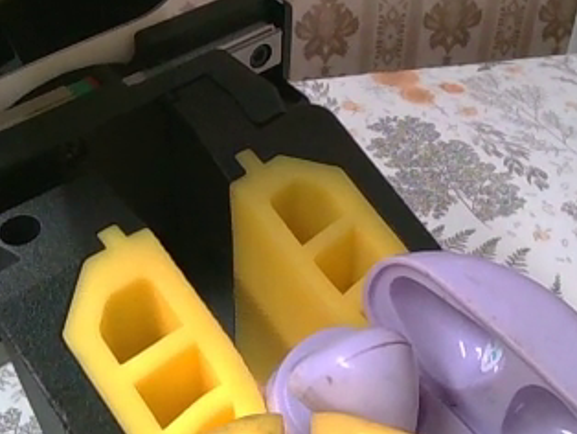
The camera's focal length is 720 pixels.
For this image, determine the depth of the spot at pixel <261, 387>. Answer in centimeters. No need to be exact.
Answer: Estimated at 11 cm.
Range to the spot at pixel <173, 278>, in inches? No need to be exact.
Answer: 4 in or so.
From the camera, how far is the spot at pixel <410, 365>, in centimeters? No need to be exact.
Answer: 10 cm, roughly.
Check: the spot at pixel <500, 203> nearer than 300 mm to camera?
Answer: nope
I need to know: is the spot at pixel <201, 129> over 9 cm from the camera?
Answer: yep
